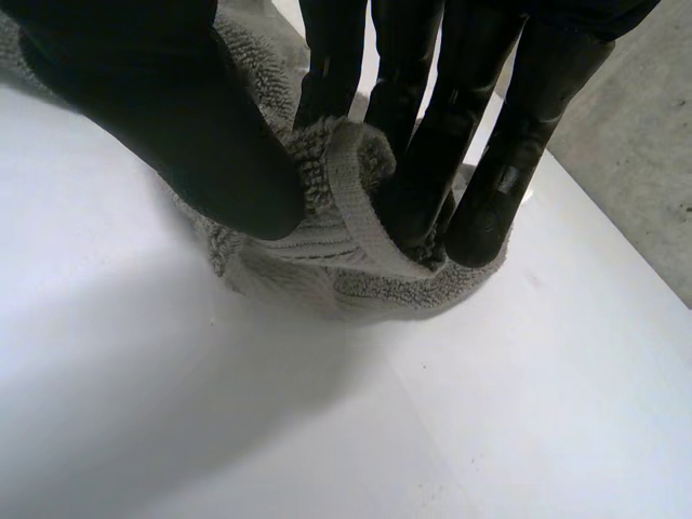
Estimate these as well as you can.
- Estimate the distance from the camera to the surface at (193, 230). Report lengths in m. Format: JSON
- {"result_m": 0.200}
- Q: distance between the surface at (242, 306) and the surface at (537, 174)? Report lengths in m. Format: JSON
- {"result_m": 0.491}
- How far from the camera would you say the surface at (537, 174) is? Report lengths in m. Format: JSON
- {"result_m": 0.556}
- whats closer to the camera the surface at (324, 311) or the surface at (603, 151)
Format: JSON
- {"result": "surface at (324, 311)"}
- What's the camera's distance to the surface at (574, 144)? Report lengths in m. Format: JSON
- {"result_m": 0.632}
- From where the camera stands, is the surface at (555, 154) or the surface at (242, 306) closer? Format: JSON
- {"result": "surface at (242, 306)"}
